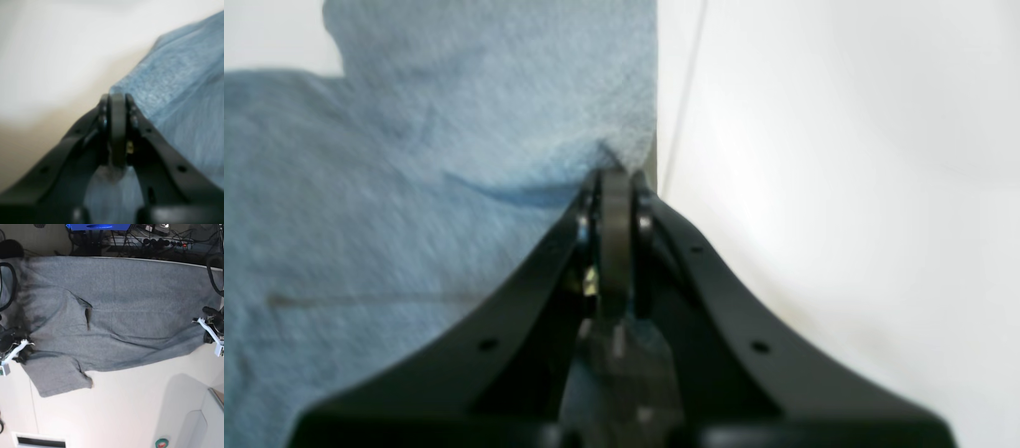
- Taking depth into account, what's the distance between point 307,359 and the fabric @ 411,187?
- Around 10.6 cm
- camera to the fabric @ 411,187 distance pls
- Around 15.9 cm
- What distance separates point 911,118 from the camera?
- Around 15.6 cm
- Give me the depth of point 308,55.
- Around 20.6 cm
